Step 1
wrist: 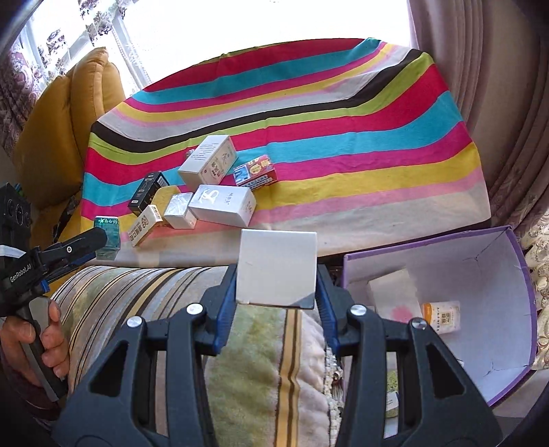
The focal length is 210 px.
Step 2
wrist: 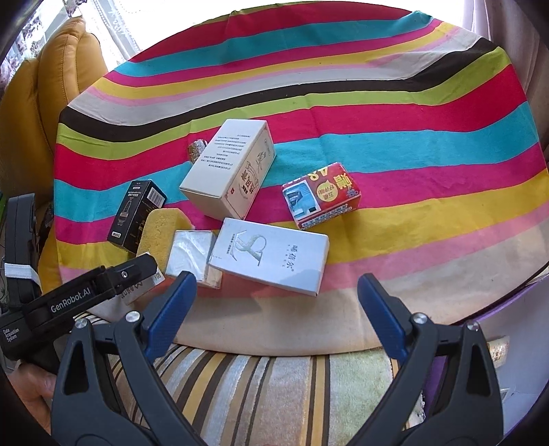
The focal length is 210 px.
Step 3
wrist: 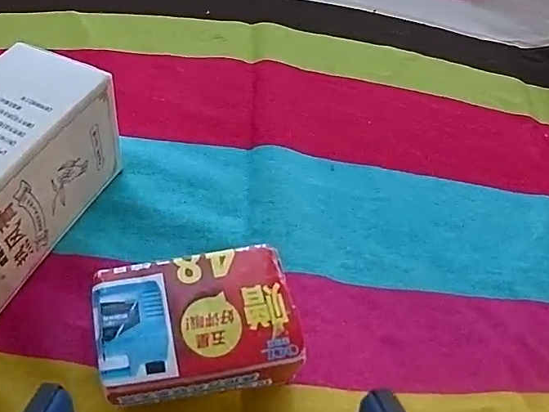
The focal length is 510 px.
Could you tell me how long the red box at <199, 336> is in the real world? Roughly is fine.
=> 2 in.
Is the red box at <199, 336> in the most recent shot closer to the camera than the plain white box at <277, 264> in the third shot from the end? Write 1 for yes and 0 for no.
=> 0
